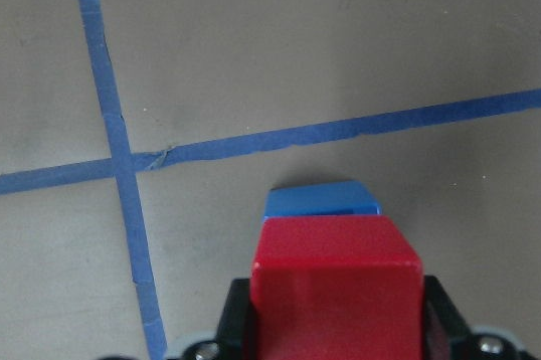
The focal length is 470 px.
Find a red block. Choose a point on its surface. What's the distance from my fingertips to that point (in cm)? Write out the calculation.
Where the fingertips would meet: at (333, 302), depth ≈ 16.0 cm
Red block: at (338, 282), depth ≈ 13.3 cm
Ahead = object depth - fingertip depth = 13.3 - 16.0 = -2.7 cm
Right of the fingertips ≈ -0.1 cm
Down from the fingertips ≈ -1.6 cm
Distance = sqrt(ahead^2 + right^2 + down^2) = sqrt((-2.7)^2 + (-0.1)^2 + (-1.6)^2) = 3.1 cm
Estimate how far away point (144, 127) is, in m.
0.234
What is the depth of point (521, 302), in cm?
24.7
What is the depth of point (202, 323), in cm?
24.4
